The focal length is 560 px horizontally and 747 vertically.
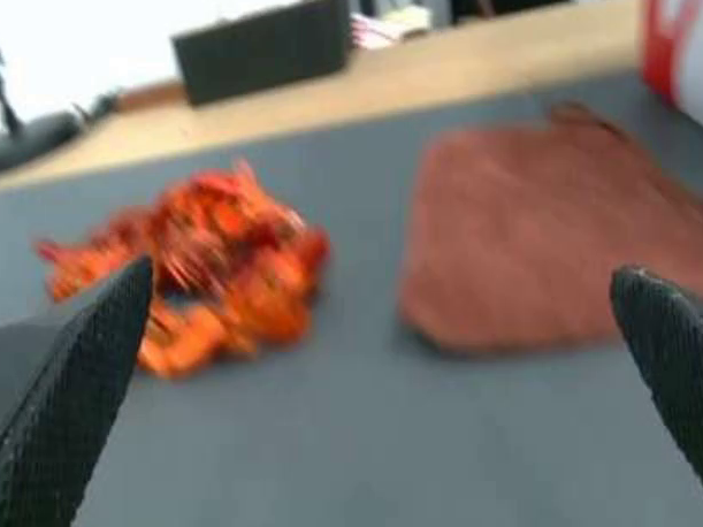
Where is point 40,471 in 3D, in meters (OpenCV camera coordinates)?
(-0.046, 0.023, 0.081)

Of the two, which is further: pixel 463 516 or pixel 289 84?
pixel 289 84

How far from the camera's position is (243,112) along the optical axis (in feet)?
2.213

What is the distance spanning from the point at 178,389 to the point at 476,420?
6.06 inches

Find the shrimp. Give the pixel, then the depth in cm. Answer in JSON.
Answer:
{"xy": [198, 264], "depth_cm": 34.3}

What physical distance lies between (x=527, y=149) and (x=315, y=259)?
0.509ft

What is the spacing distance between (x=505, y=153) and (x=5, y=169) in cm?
67.5

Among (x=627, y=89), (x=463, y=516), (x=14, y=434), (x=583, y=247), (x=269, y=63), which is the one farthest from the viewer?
(x=269, y=63)

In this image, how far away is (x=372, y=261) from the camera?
342mm

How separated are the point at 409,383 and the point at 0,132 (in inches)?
31.36

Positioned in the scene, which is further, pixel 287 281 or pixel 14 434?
pixel 287 281

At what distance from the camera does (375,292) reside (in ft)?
1.037

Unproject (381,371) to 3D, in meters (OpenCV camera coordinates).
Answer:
(0.014, 0.038, 0.268)

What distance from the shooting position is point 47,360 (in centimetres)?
8.6

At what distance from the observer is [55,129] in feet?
2.523

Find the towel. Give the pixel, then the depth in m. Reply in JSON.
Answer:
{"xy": [559, 241], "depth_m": 0.286}

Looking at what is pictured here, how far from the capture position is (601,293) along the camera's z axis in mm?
251

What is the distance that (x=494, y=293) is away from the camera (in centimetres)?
25.9

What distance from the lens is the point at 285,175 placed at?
48.4 cm
